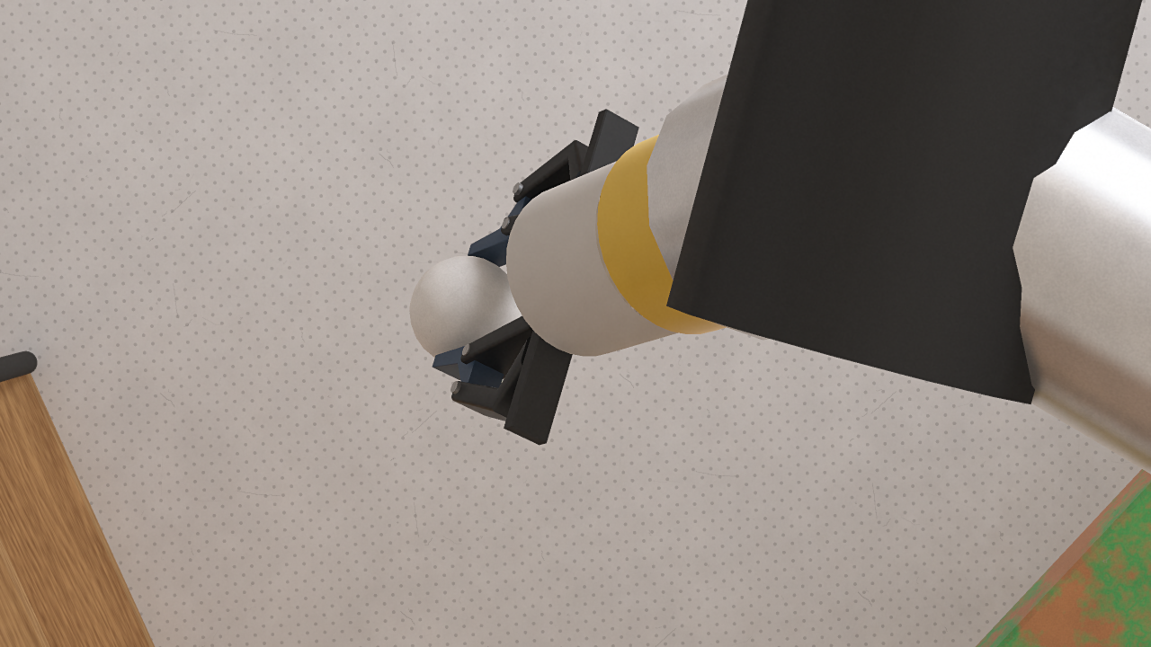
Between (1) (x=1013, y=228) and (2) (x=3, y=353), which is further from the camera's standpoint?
(2) (x=3, y=353)

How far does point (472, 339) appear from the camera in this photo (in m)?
0.825

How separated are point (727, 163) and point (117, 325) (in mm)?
1213

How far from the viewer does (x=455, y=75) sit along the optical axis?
1.739 metres

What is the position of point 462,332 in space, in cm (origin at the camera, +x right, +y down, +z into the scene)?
(-4.2, 0.4, 82.4)

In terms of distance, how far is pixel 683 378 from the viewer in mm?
1751

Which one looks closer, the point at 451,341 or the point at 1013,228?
the point at 1013,228

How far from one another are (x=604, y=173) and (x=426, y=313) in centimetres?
13.1

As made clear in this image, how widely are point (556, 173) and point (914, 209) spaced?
25.3 cm

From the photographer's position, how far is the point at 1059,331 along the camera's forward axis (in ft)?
1.941

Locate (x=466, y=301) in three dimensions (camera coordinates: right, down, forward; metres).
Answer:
(-0.041, -0.008, 0.823)

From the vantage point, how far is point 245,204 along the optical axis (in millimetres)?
1745

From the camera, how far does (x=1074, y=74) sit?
0.587m

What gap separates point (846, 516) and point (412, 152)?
0.452 metres

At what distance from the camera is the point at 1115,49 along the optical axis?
60.0 cm

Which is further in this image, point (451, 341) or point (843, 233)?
point (451, 341)

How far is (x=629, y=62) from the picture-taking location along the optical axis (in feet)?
5.703

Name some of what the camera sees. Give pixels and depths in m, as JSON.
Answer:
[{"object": "ball", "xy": [460, 303], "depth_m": 0.823}]
